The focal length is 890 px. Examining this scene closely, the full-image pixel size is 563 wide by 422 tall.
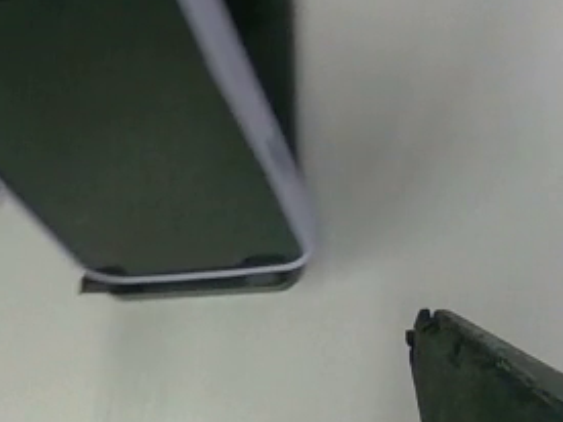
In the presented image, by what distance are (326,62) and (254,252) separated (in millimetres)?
81

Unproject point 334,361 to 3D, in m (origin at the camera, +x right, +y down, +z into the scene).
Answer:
(0.015, 0.046, 0.274)

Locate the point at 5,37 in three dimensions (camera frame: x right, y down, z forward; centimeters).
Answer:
(-5.6, -3.5, 17.4)

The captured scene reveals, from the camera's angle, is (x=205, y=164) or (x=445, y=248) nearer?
(x=205, y=164)

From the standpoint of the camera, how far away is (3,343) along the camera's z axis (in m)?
0.30

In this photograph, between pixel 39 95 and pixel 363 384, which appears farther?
pixel 363 384

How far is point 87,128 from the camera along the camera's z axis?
20.2cm

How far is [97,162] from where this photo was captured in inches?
8.49

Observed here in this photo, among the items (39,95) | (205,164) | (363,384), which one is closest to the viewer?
(39,95)

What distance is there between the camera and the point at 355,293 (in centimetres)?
28.0

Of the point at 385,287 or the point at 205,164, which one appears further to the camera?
the point at 385,287

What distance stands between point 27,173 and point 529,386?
14.9cm

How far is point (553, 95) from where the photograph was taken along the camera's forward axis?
28.4 cm

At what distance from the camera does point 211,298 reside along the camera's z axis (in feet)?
0.95

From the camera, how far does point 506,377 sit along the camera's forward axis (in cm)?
11.4

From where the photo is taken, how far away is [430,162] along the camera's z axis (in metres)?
0.29

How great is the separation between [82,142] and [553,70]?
15.5 cm

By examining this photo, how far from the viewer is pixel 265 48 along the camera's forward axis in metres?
0.31

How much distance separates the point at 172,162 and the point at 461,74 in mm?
118

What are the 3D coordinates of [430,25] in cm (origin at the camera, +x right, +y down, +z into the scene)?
(4.8, -6.1, 30.0)

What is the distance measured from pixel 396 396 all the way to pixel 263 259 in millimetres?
57

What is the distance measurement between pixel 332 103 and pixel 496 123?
52 mm

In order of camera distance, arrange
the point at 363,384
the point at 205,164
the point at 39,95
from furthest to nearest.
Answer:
1. the point at 363,384
2. the point at 205,164
3. the point at 39,95
